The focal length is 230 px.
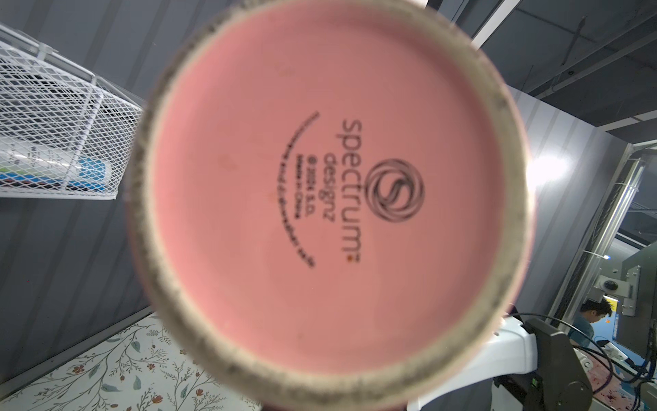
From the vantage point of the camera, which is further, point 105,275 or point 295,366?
point 105,275

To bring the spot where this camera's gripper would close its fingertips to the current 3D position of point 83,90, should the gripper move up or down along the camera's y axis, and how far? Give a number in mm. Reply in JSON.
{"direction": "up", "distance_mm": 173}

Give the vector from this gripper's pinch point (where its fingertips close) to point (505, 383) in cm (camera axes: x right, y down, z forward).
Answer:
(25.0, 18.5, 22.9)

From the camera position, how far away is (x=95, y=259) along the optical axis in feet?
1.401

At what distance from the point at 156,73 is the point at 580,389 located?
75.2cm

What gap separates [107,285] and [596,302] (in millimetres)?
1189

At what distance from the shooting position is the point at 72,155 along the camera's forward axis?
244mm

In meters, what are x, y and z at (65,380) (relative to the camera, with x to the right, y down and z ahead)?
(-0.448, 0.279, 0.391)

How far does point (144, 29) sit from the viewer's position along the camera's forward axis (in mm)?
348

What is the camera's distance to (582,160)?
0.632 metres

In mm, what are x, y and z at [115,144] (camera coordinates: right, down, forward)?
(-253, -67, 274)

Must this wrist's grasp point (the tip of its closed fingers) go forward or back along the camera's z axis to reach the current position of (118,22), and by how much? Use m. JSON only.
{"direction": "forward", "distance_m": 0.219}

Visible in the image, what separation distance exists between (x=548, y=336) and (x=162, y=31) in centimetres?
68.3

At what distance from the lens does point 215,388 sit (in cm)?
50.4

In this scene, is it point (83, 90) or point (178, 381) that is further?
point (178, 381)

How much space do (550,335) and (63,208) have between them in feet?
2.244

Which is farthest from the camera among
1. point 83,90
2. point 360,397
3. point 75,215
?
point 75,215

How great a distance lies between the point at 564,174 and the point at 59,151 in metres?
1.012

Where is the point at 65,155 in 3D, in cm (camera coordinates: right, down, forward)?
(-27.5, -4.9, 24.1)

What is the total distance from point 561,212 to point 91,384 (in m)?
1.119

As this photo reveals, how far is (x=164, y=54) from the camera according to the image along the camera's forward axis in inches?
15.52

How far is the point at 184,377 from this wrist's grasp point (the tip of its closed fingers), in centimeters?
58.3

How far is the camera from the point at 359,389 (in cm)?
4.4

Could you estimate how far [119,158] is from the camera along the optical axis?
282 millimetres

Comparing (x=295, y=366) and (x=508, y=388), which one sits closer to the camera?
(x=295, y=366)

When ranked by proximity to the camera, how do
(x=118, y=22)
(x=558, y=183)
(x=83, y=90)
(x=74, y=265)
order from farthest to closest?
1. (x=558, y=183)
2. (x=74, y=265)
3. (x=118, y=22)
4. (x=83, y=90)

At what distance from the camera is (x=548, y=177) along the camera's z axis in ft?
2.082
